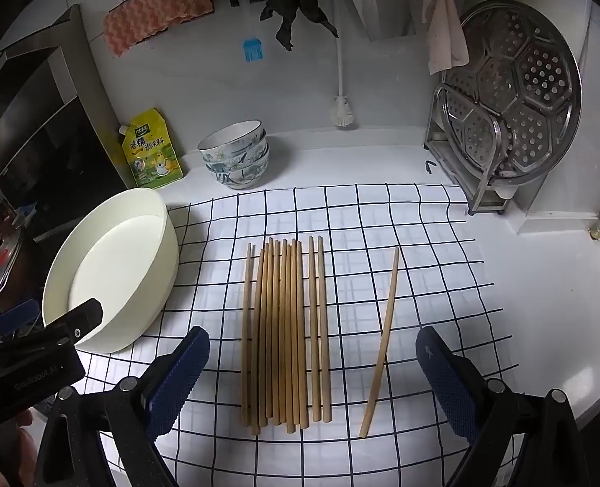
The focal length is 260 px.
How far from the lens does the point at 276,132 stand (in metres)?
0.502

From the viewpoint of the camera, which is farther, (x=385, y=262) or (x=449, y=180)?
(x=449, y=180)

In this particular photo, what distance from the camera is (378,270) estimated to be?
32.0 cm

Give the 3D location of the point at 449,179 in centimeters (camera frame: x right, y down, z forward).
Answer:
(28.2, -12.8, 42.5)

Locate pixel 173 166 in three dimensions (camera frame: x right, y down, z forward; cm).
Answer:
(-28.0, -17.5, 50.7)

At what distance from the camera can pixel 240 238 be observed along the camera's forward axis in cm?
38.3

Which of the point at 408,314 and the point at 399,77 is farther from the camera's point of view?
the point at 399,77

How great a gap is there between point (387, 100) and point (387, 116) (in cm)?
3.7

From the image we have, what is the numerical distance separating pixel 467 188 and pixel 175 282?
19.51 inches

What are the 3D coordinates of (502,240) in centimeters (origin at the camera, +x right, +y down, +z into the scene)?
(32.5, -1.2, 32.2)

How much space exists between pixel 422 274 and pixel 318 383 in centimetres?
18.9

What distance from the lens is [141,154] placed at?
0.477 meters

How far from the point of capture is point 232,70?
1.287 ft

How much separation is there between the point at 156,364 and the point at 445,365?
4.03 inches

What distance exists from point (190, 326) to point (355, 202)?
291 millimetres

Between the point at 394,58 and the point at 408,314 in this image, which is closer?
the point at 408,314

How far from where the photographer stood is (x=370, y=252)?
340mm

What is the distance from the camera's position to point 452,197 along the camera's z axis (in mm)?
342

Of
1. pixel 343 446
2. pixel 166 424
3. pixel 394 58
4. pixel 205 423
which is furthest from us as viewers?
pixel 394 58

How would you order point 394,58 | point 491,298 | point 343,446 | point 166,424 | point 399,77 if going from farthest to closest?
1. point 399,77
2. point 394,58
3. point 491,298
4. point 343,446
5. point 166,424

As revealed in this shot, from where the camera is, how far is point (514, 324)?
0.773ft

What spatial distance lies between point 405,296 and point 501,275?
6.30 inches

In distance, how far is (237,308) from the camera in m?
0.308
